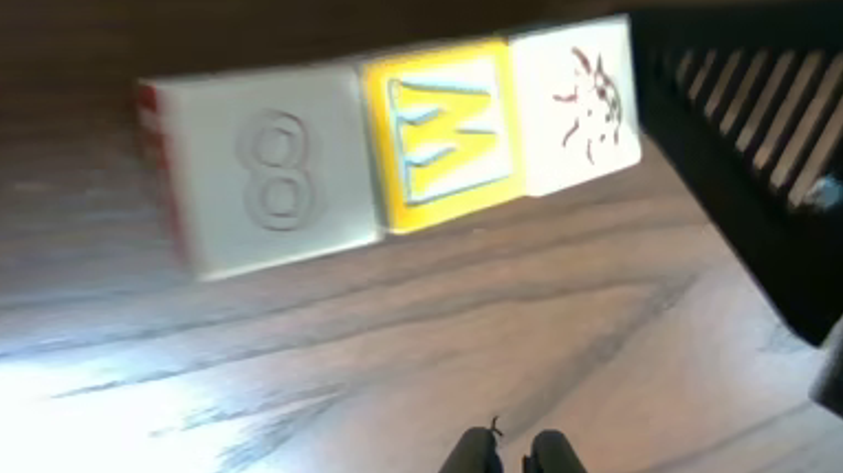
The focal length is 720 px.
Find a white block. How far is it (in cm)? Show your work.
Pixel: (575, 73)
Edges: (568, 27), (587, 180)
Apparent size = sqrt((587 - 568)^2 + (180 - 27)^2) = 154 px
Physical size ≈ 3.1 cm
Depth = focal length * physical size / apparent size = 720 * 3.1 / 154 = 14.5 cm
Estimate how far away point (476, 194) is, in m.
0.135
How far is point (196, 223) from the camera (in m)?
0.108
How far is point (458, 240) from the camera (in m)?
0.171
